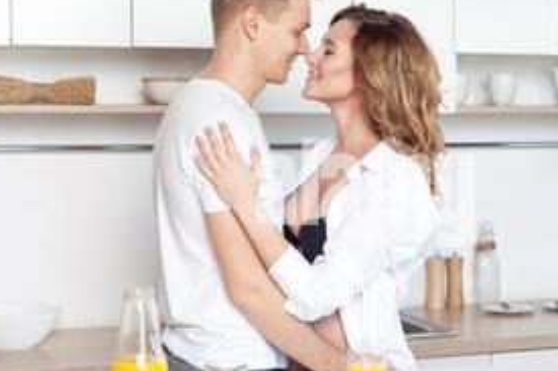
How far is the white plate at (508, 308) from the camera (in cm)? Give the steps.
Edge pixels: (480, 307), (535, 309)
Real size ≈ 18.4 cm
Size in pixels = √((535 − 480)² + (309 − 307)²) = 55 px
Focal length ≈ 1120 px
Depth = focal length × real size / size in pixels = 1120 × 18.4 / 55 = 374.7 cm
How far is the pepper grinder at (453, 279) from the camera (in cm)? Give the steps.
Edge pixels: (454, 254), (455, 310)
Real size ≈ 19.0 cm
Size in pixels = √((455 − 454)² + (310 − 254)²) = 56 px
Depth = focal length × real size / size in pixels = 1120 × 19.0 / 56 = 380.0 cm
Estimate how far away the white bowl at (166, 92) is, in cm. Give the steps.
Edge pixels: (141, 82), (187, 81)
Real size ≈ 13.3 cm
Size in pixels = √((187 − 141)² + (82 − 81)²) = 46 px
Depth = focal length × real size / size in pixels = 1120 × 13.3 / 46 = 323.8 cm
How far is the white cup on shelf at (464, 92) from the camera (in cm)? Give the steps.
Edge pixels: (464, 73), (464, 106)
Real size ≈ 10.5 cm
Size in pixels = 106 − 73 = 33 px
Depth = focal length × real size / size in pixels = 1120 × 10.5 / 33 = 356.4 cm
